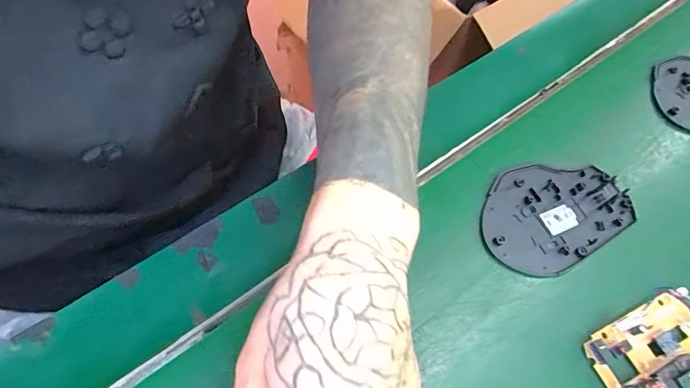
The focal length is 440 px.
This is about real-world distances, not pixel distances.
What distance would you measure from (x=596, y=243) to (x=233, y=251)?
0.232 meters

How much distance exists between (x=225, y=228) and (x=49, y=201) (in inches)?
4.69

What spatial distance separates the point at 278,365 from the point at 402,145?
0.383 feet

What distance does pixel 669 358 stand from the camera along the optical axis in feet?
0.831

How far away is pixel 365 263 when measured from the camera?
0.182 metres

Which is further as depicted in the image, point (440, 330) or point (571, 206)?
point (571, 206)

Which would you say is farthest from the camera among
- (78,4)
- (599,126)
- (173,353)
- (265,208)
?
(599,126)

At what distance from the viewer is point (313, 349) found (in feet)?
0.548

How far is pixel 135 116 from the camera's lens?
0.238 metres

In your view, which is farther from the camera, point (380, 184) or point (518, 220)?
point (518, 220)

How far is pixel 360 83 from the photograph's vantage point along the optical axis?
0.747ft

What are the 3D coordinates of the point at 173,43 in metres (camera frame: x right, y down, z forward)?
(-0.091, -0.080, 0.234)

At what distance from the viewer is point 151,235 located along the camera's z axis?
1.136ft

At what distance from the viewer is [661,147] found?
13.22 inches

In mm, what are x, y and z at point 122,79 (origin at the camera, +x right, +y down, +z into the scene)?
(-114, -59, 226)

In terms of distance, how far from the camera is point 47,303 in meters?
0.346

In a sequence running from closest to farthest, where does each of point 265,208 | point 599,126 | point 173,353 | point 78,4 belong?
point 78,4, point 173,353, point 265,208, point 599,126

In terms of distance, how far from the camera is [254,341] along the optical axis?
18.4 cm

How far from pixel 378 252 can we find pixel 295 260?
3.5cm

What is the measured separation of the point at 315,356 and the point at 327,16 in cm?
19.3

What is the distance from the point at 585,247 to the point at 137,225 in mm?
318

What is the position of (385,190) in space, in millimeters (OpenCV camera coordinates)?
(19, -2, 199)

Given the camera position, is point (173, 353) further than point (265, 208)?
No
